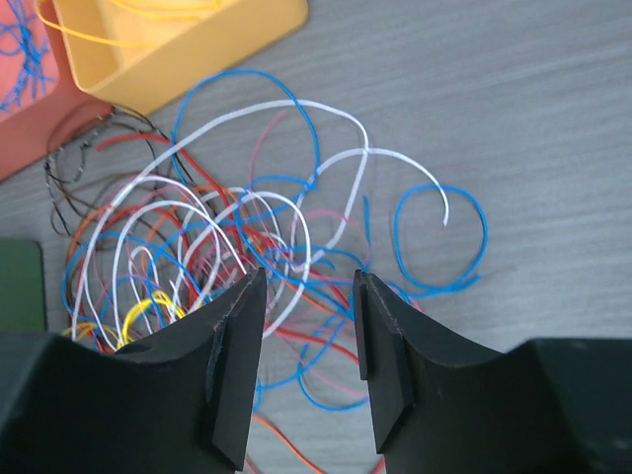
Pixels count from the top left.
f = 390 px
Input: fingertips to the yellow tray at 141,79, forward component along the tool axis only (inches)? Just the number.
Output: 7.8
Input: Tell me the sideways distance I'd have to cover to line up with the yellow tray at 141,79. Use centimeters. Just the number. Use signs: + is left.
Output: 13.2
